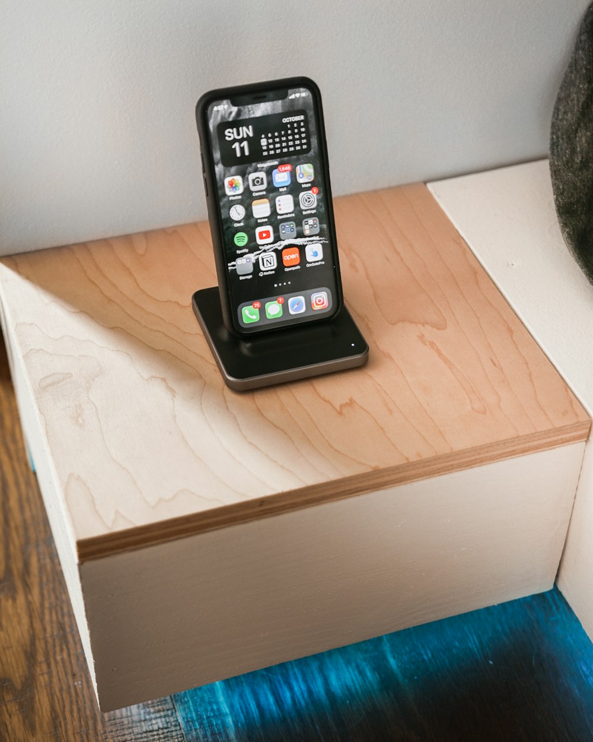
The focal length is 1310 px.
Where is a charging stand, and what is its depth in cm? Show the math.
Location: (279, 346)
Edges: (206, 339), (367, 355)
Apparent size = √((367 − 206)² + (355 − 339)²) = 162 px
True size ≈ 9.6 cm
Depth = focal length × true size / apparent size = 1310 × 9.6 / 162 = 77.6 cm
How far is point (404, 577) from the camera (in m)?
0.79
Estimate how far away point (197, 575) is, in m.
0.73
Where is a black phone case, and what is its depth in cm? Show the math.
Location: (213, 197)
Edges: (254, 83), (258, 335)
Apparent size = √((258 − 254)² + (335 − 83)²) = 252 px
True size ≈ 14.1 cm
Depth = focal length × true size / apparent size = 1310 × 14.1 / 252 = 73.3 cm
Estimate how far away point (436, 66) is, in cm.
87.3
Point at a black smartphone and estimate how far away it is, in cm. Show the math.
Location: (269, 204)
Edges: (258, 83), (282, 326)
Apparent size = √((282 − 258)² + (326 − 83)²) = 244 px
True size ≈ 14.0 cm
Depth = focal length × true size / apparent size = 1310 × 14.0 / 244 = 75.2 cm
